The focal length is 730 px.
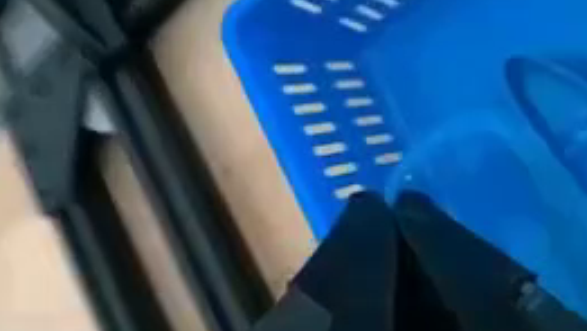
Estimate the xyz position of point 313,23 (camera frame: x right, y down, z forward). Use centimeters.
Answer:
(0.7, -4.5, 22.7)

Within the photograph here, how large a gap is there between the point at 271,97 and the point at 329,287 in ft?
0.459

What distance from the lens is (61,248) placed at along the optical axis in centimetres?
35.5

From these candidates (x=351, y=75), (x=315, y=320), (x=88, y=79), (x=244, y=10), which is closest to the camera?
(x=315, y=320)

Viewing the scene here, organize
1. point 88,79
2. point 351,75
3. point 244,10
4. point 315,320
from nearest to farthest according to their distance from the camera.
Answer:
point 315,320 < point 244,10 < point 351,75 < point 88,79

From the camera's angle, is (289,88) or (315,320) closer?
(315,320)

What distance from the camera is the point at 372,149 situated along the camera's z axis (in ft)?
0.759

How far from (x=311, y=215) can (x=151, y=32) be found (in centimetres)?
14.1

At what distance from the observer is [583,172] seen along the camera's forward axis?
0.694 ft

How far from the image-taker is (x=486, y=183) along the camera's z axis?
0.748 ft

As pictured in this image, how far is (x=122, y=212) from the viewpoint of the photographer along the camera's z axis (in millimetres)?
325

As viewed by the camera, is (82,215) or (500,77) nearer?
(500,77)

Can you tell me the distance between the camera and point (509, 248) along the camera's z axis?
0.742 ft

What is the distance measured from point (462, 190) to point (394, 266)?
0.157 metres

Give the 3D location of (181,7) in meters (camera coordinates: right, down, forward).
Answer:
(-0.046, -0.065, 0.298)

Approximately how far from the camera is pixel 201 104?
298mm

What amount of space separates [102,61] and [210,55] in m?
0.043

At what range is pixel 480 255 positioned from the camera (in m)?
0.083

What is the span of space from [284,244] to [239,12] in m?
0.102

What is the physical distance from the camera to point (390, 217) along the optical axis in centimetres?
9.6

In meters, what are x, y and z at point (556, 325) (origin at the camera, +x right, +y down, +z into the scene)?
(0.024, 0.014, 0.066)

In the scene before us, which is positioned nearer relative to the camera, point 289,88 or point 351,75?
point 289,88

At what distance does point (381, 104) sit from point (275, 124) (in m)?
0.051
